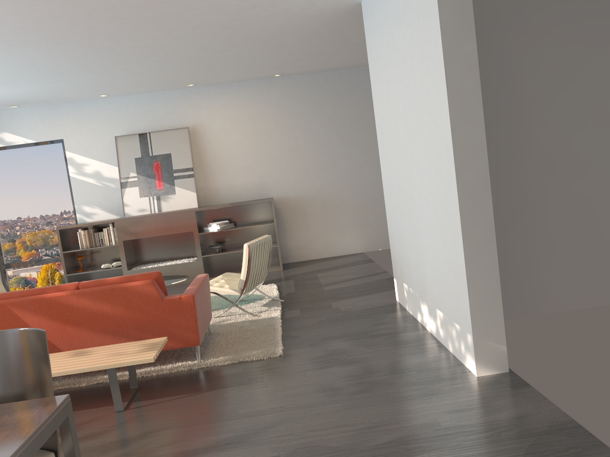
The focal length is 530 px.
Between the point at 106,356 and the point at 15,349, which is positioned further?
the point at 106,356

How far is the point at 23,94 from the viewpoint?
7.63 m

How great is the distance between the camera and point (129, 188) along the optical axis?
8569 mm

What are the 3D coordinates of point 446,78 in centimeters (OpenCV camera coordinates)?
(89, -91, 331)

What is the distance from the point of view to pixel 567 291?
4.57 meters

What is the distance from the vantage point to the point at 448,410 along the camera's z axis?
3.07 metres

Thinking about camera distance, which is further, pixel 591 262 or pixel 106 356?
pixel 591 262

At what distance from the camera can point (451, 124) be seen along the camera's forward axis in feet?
10.9

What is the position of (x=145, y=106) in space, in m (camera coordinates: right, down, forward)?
(-2.64, -1.95, 8.76)

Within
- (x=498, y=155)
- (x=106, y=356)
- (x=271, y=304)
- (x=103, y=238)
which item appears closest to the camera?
(x=106, y=356)

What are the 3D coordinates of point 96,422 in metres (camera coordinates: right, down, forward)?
(-1.40, 1.34, 3.55)

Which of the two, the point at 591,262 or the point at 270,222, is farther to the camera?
the point at 270,222

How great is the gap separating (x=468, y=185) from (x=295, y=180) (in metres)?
5.79

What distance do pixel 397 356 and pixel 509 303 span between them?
1212 millimetres

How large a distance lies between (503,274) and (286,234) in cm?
500

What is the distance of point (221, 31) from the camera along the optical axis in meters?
5.81

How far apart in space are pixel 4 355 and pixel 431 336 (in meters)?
3.18

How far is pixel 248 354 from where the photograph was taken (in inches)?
175

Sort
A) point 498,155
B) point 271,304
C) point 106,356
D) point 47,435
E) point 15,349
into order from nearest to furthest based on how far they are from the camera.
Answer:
point 47,435, point 15,349, point 106,356, point 498,155, point 271,304

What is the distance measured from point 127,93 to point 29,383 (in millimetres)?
7074

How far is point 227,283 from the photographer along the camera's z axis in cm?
595

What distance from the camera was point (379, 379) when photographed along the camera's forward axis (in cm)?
364

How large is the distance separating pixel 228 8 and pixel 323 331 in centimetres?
322
